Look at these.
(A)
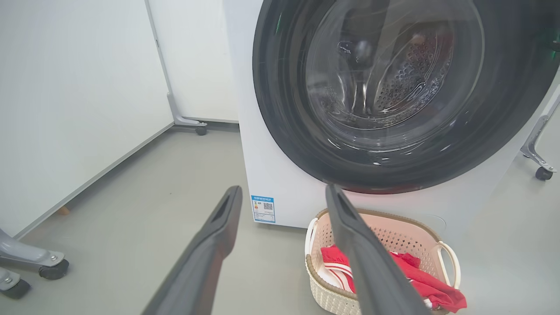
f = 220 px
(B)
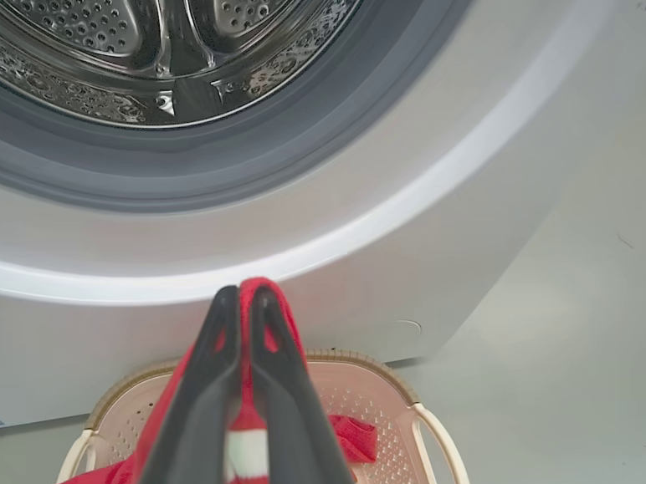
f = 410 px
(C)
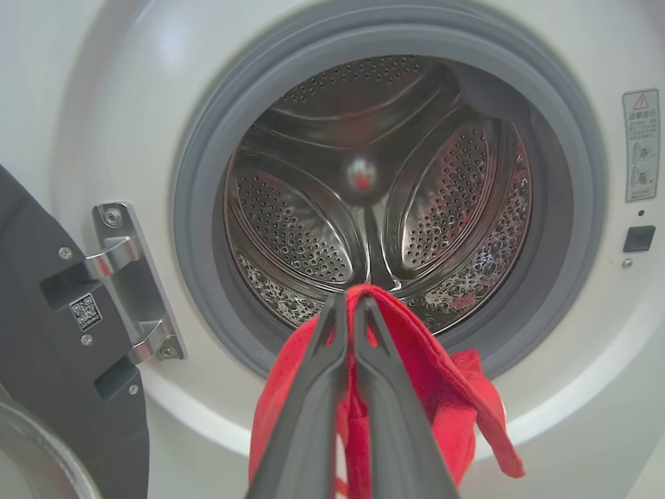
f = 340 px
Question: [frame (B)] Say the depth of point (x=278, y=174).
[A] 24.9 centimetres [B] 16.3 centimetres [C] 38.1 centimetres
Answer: [A]

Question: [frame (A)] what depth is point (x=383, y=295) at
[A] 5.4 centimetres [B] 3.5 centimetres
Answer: [A]

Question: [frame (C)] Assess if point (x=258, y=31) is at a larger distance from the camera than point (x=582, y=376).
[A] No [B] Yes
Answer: [A]

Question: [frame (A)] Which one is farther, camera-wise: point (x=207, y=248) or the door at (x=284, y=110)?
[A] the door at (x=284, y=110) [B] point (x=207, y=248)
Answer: [A]

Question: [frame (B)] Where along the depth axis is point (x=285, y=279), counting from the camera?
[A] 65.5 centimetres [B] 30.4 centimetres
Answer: [B]

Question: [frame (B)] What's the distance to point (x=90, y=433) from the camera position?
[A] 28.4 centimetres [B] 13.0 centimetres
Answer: [A]

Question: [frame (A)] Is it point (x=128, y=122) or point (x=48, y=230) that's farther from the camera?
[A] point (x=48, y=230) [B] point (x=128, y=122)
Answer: [B]

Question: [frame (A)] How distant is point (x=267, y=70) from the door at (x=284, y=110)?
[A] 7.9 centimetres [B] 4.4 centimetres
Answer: [A]

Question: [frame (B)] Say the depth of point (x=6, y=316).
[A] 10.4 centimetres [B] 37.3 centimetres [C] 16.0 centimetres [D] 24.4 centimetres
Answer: [D]

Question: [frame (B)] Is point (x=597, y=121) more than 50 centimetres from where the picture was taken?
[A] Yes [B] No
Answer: [B]

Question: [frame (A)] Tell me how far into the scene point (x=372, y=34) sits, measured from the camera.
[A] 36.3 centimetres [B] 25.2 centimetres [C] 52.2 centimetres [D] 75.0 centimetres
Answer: [A]

